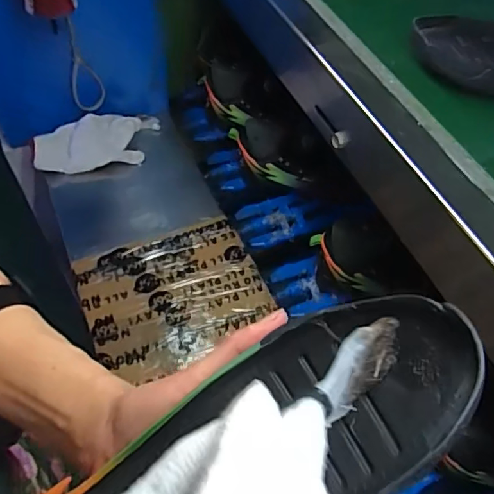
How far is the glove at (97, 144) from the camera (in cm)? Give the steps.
Opposite edges: (34, 148), (159, 129)
True size ≈ 21.8 cm
Size in the image = √((159 − 34)² + (148 − 129)²) = 126 px
Focal length ≈ 510 px
Distance from the camera = focal length × true size / size in the image = 510 × 21.8 / 126 = 88.2 cm
